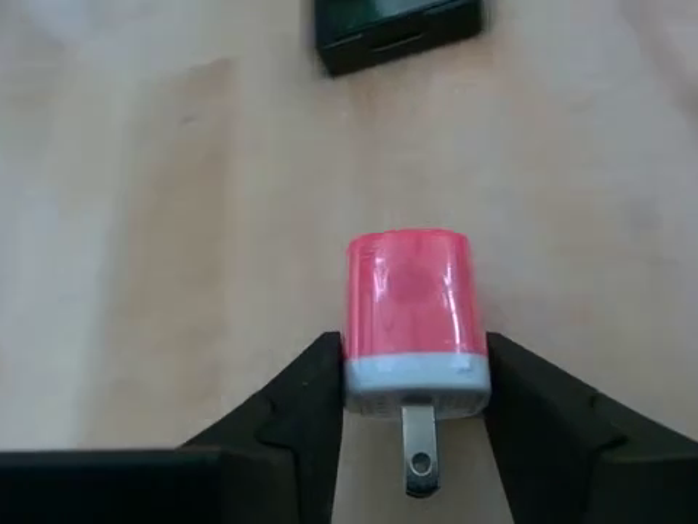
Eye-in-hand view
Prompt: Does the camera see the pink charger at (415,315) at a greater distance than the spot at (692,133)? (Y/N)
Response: N

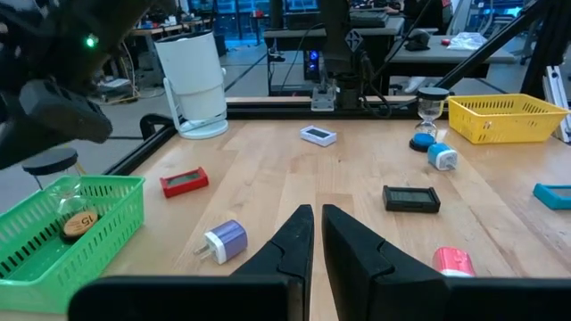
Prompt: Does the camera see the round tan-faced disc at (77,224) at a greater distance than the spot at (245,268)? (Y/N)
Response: Y

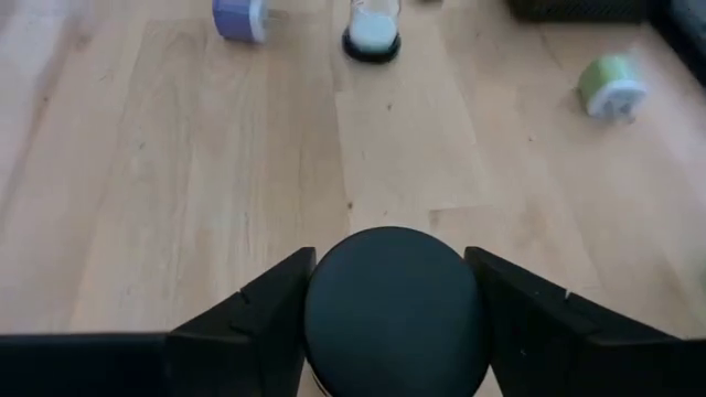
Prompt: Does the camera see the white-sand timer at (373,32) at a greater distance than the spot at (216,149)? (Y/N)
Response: Y

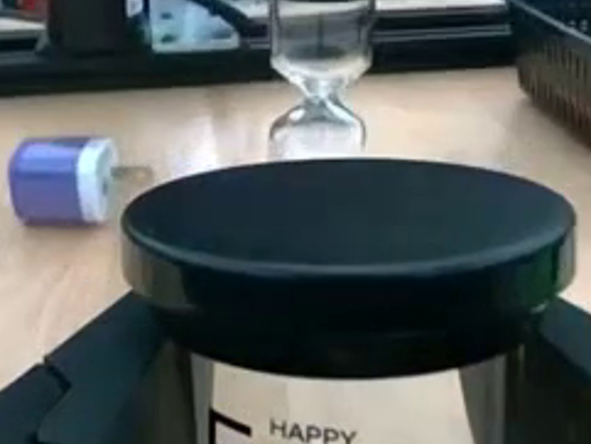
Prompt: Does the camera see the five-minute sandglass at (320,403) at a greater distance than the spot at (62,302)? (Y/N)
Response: N

